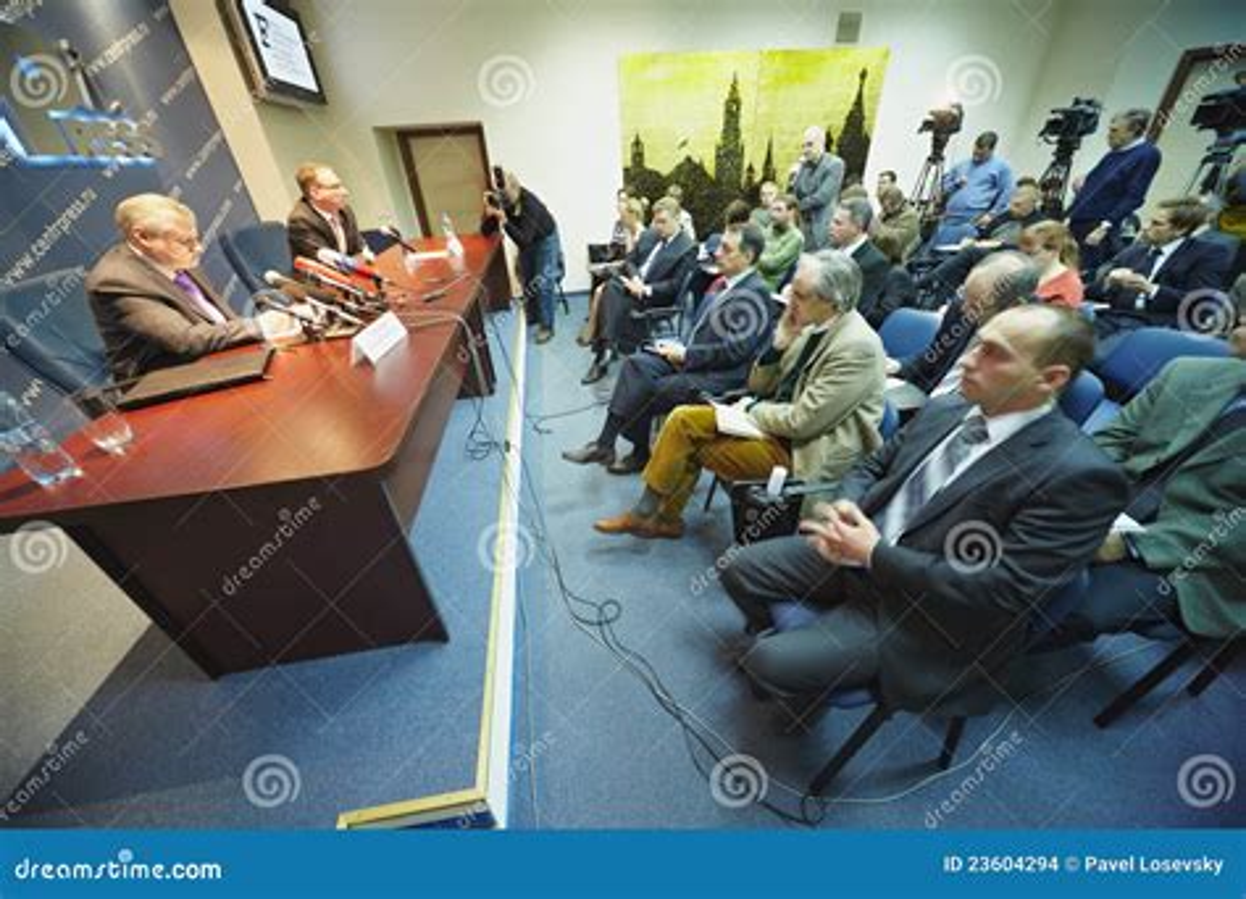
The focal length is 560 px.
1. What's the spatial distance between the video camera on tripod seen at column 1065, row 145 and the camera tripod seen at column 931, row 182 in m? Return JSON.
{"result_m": 1.09}
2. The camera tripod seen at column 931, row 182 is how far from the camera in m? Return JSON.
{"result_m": 4.82}
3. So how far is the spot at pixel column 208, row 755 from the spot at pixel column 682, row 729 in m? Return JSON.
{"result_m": 1.33}
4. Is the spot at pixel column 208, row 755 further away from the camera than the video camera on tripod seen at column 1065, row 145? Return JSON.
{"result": false}
